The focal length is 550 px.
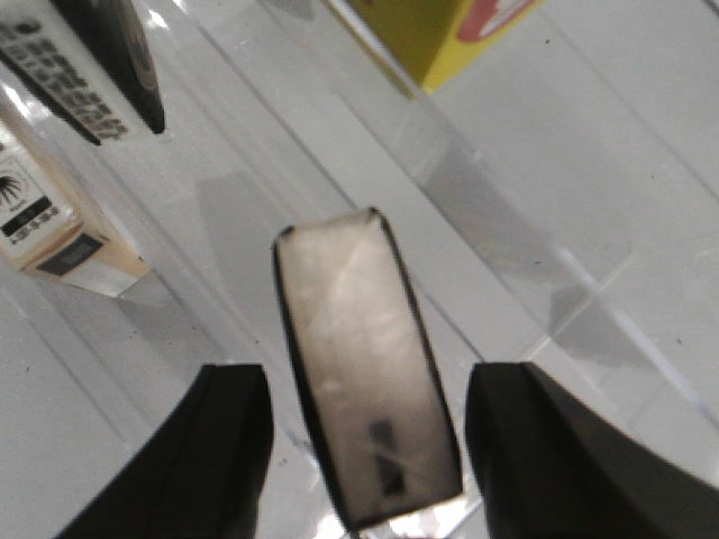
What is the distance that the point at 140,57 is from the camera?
147mm

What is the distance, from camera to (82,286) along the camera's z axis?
0.649 ft

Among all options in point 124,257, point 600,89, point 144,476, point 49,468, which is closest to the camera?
point 144,476

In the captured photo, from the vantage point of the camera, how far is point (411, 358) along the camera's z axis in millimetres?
100

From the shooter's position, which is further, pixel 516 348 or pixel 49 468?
pixel 516 348

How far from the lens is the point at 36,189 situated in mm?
160

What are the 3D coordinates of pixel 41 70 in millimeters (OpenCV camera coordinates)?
(-72, -42, 127)

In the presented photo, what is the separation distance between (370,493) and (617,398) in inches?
3.17

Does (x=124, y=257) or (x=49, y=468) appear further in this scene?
(x=49, y=468)

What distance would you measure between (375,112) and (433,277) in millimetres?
137

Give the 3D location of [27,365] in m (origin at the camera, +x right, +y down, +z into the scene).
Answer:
(-0.137, 0.045, 0.233)

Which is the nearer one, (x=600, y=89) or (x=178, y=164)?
(x=178, y=164)

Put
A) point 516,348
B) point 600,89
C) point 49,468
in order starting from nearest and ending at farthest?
point 49,468 → point 516,348 → point 600,89

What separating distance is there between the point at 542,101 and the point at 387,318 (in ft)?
0.730

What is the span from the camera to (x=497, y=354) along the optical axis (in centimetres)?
26.0

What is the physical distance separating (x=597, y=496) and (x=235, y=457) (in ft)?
0.175

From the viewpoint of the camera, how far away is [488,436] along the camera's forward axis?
102 millimetres

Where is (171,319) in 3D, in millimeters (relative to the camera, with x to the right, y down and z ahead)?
(-81, 28, 243)

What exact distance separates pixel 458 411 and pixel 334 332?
17.2 centimetres

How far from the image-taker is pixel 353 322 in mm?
101

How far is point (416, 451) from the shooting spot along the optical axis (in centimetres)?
9.8

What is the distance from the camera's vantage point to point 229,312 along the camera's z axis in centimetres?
24.6

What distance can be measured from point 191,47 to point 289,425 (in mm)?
180
